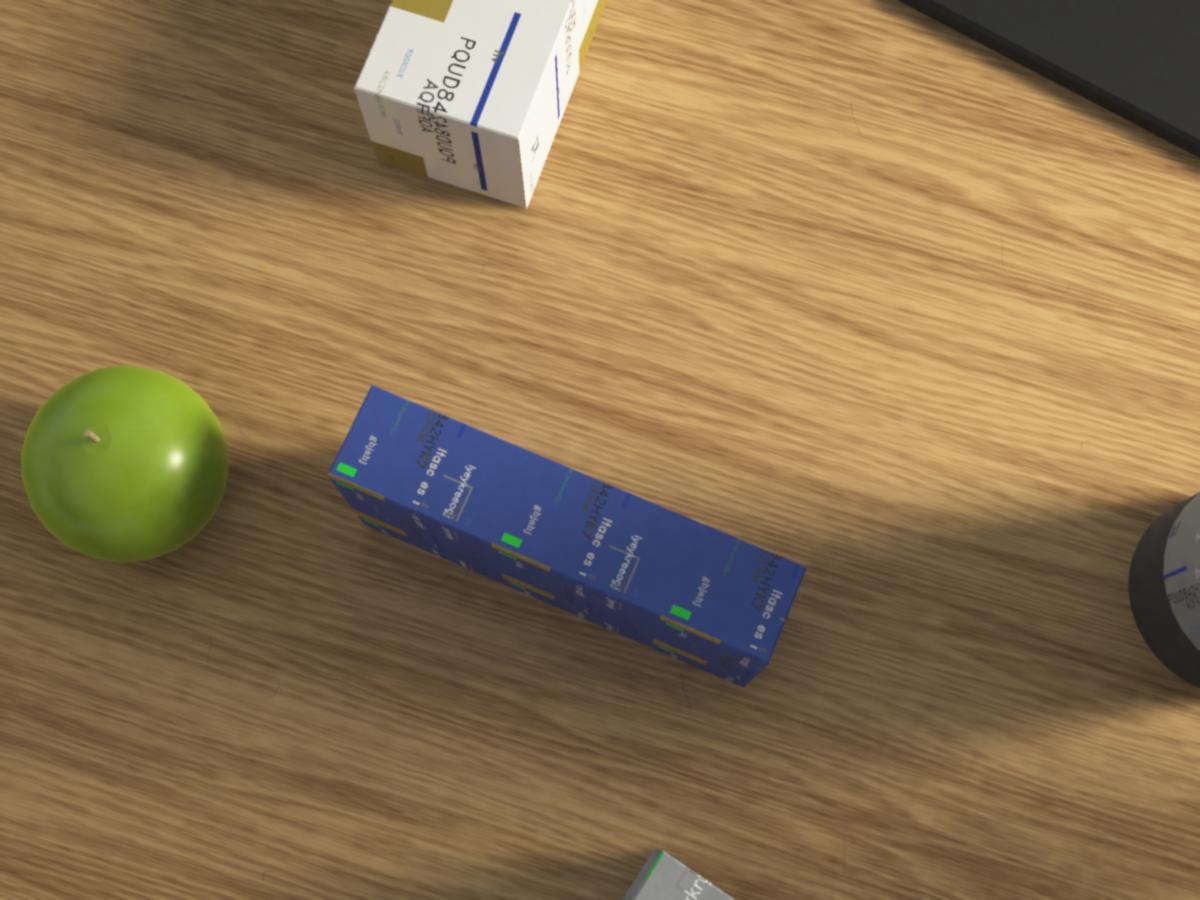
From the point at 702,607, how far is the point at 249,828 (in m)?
0.218

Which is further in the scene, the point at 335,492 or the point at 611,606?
the point at 335,492

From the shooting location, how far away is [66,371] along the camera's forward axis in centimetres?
64.2

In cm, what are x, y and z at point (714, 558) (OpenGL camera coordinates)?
(4.2, -4.0, -52.9)

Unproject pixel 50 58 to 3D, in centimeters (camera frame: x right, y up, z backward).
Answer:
(-26.2, 18.7, -68.2)

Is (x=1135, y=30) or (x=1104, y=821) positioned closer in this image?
(x=1104, y=821)

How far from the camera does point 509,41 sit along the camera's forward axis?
0.608m

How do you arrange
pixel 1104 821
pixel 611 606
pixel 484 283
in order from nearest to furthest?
pixel 611 606
pixel 1104 821
pixel 484 283

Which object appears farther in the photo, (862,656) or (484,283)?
(484,283)

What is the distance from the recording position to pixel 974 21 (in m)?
0.676

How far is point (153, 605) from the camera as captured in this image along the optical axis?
2.017 feet

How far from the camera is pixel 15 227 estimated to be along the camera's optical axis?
0.660 m

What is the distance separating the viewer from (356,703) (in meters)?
0.604

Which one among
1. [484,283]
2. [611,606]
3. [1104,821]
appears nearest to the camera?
[611,606]

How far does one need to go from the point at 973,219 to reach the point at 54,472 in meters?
0.416

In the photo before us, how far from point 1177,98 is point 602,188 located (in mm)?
271

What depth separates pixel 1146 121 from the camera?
66.7cm

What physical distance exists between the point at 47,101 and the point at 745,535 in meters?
0.386

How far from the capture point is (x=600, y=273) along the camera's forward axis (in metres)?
0.655

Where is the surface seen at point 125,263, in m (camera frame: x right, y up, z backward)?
(-0.217, 0.085, -0.655)

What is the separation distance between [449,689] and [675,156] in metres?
0.267

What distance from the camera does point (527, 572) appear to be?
1.824 ft

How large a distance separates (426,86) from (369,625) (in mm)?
230
